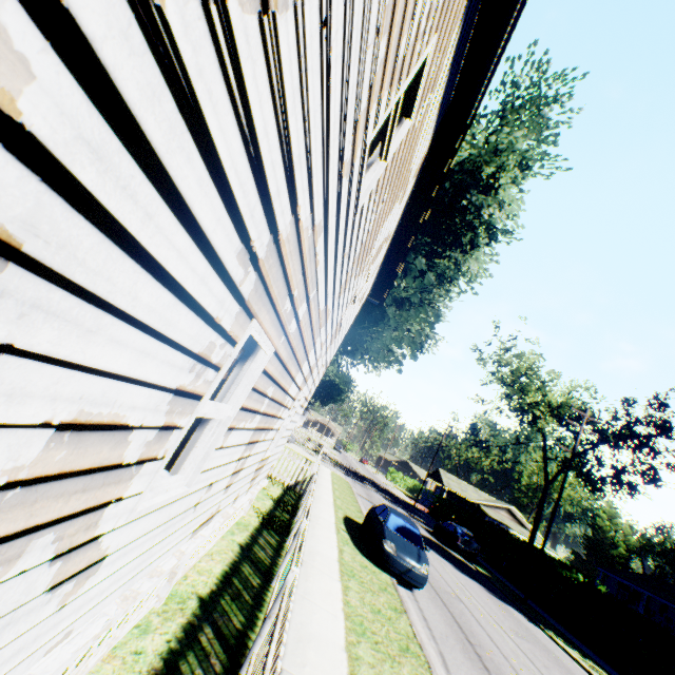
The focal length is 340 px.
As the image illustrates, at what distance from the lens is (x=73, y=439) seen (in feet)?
4.51

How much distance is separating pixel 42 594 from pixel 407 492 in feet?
260

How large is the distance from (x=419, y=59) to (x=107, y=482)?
4.37 meters

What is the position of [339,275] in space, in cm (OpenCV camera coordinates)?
(2, -91, 500)

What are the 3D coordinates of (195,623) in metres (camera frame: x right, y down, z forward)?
(-1.95, 3.94, 4.64)

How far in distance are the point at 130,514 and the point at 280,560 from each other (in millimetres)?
6984

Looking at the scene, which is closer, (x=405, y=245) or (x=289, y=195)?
(x=289, y=195)

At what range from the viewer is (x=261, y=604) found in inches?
231

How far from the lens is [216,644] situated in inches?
177

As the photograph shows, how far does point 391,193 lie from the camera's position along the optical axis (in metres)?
5.82

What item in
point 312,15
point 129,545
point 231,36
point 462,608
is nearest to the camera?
point 231,36

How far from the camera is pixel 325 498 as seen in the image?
1733cm

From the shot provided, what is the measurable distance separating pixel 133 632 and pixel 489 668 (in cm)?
897

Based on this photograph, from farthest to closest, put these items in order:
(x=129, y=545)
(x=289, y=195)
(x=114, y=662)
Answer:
1. (x=114, y=662)
2. (x=129, y=545)
3. (x=289, y=195)

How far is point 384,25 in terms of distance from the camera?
2.21 meters

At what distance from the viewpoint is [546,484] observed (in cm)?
3073

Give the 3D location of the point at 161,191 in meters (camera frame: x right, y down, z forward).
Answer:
(-0.61, -0.51, 1.18)

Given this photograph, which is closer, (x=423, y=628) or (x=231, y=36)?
(x=231, y=36)

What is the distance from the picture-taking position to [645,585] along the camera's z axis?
3512cm

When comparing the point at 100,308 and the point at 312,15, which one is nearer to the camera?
the point at 100,308

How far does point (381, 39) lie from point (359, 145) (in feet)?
2.43

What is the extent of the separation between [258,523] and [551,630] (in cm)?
1629

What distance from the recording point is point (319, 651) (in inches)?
209
